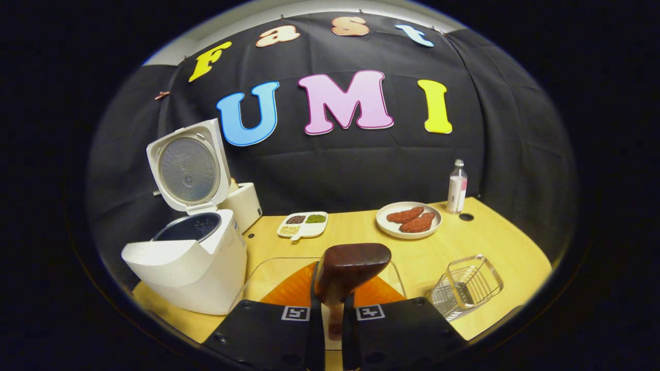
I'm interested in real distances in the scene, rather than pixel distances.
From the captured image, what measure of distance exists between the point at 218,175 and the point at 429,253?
544mm

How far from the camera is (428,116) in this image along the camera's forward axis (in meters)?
0.588

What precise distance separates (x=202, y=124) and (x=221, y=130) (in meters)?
0.436

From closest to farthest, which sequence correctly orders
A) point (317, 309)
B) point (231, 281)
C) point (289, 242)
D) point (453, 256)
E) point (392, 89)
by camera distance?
point (317, 309), point (231, 281), point (453, 256), point (289, 242), point (392, 89)

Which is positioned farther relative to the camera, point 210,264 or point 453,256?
point 453,256

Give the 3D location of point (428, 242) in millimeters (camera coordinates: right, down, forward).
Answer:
(248, 153, 350)

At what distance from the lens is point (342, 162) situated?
664 millimetres

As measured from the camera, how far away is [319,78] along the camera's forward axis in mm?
546

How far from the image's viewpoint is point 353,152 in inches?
25.56

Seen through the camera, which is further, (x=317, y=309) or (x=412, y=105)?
(x=412, y=105)

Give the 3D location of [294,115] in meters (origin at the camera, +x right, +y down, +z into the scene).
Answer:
(-0.151, -0.347, 0.607)

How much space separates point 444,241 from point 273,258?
1.460ft

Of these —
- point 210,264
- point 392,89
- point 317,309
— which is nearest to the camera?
point 317,309

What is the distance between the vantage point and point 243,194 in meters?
0.549

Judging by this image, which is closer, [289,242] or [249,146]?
[289,242]

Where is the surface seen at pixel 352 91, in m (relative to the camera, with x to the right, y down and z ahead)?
(0.087, -0.455, 0.567)

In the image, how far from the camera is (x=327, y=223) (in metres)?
0.549

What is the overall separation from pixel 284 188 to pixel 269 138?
25.9 cm

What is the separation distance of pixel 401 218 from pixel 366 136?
0.385 meters

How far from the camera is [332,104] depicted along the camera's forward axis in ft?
1.932

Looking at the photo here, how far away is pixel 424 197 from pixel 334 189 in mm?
426

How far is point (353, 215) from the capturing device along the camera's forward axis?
0.579 m

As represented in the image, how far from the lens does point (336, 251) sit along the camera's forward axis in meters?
0.071
